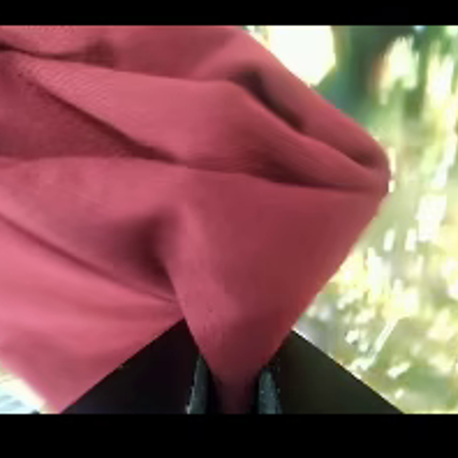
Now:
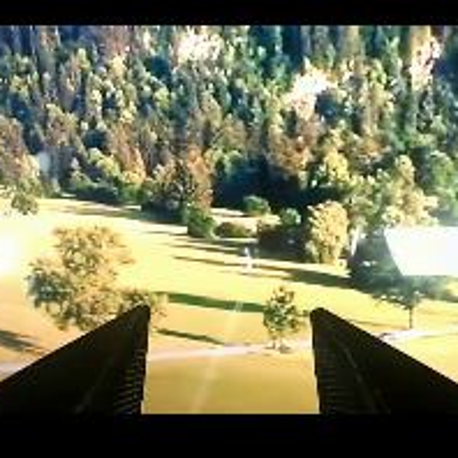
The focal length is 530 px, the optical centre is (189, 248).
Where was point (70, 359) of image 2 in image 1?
on the gripper
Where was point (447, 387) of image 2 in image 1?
on the gripper
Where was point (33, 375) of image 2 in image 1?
on the gripper
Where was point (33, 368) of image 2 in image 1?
on the gripper
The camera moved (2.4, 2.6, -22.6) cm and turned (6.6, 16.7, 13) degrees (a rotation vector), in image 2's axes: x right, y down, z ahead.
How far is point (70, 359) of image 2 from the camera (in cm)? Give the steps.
Same point in image 1: it moves with the camera, so can't triangulate
Estimated depth ~ 12.7 cm
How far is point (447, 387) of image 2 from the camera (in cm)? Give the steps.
Same point in image 1: it moves with the camera, so can't triangulate
Estimated depth ~ 11.5 cm
